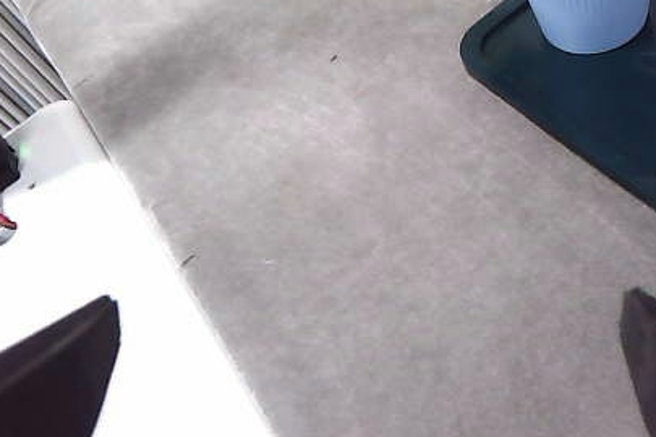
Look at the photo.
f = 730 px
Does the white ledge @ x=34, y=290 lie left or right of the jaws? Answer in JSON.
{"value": "left"}

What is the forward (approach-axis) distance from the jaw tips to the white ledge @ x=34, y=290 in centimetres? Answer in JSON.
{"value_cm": 26.8}

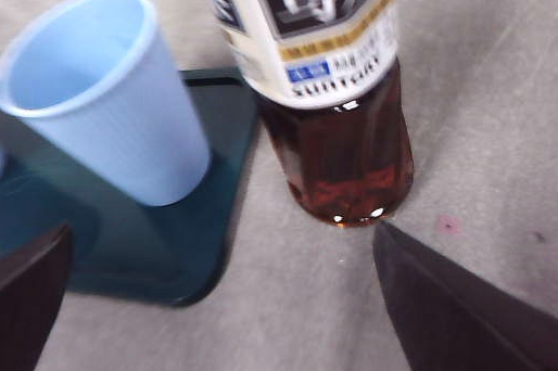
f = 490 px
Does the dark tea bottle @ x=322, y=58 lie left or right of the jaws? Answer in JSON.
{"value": "right"}

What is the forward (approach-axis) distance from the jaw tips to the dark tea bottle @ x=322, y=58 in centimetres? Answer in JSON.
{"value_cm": 5.1}

